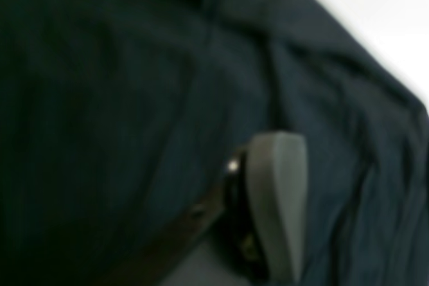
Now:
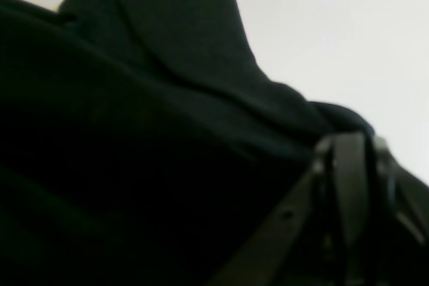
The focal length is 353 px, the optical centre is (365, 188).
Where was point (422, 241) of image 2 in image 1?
on the gripper
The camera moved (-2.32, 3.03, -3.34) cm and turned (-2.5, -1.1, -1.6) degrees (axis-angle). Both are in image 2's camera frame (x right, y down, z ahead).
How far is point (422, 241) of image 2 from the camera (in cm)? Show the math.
Match in image 1: it moves with the camera, so can't triangulate
Depth by eye ≈ 7.8 cm
